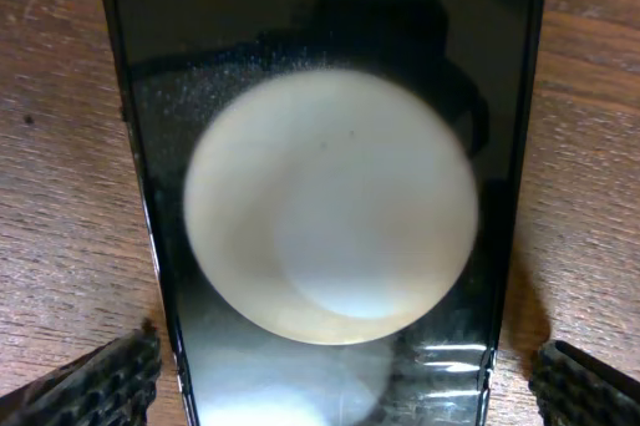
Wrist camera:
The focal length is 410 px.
TCP aim correction toward the phone @ x=202, y=42: left 25 millimeters; up 69 millimeters
